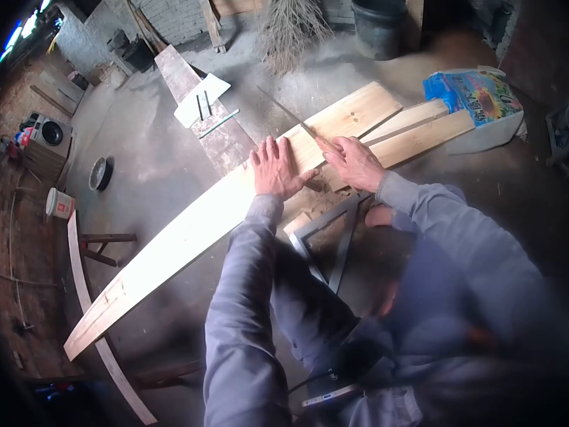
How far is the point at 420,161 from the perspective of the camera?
0.905 metres

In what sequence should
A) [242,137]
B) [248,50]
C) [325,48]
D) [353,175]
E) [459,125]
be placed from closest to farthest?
[353,175], [242,137], [459,125], [325,48], [248,50]

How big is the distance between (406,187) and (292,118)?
916mm

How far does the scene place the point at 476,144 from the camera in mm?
764

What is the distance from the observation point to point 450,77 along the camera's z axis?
838mm

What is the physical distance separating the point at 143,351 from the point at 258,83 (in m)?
1.987

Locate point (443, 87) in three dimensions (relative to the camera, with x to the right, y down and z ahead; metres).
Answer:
(0.900, -0.720, 0.851)

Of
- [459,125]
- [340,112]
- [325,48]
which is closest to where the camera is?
[340,112]

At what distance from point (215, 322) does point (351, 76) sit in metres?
1.268

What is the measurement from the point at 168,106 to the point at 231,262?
173.6 cm

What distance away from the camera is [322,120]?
0.516 m

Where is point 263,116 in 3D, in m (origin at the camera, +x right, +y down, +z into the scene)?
(-0.123, -0.535, 1.130)

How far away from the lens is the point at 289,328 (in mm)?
440

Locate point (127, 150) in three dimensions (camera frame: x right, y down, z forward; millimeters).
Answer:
(-1373, -506, 1479)

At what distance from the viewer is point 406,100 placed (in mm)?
909

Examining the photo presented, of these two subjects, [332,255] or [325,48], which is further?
[325,48]

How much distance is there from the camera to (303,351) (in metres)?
0.432

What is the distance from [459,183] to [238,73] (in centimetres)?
150.5

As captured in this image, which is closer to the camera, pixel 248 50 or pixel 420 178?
pixel 420 178

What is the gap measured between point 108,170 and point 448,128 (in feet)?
8.433

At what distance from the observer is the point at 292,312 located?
0.437 meters

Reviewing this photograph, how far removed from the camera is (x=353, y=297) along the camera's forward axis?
2.778 ft
